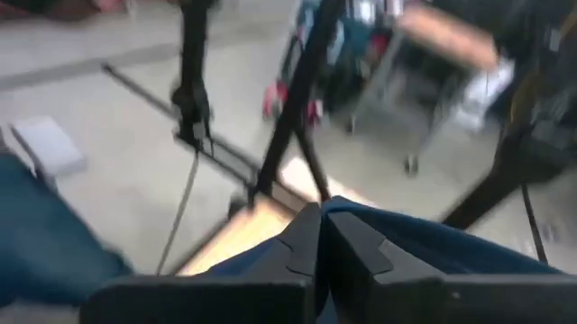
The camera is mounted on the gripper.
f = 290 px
The point at (x=508, y=226) appears at a camera distance of 2.41 m.
In this image, the depth of the point at (x=187, y=271) is roughly 0.53 m.
Looking through the camera, the point at (x=132, y=31) is about 2.87 m away.
Looking through the camera, the point at (x=123, y=31) is about 2.81 m away.
Of the point at (x=104, y=218) and the point at (x=70, y=224), the camera is closer to the point at (x=70, y=224).
Seen from the camera, the point at (x=39, y=48) lies at a depth of 2.23 m.
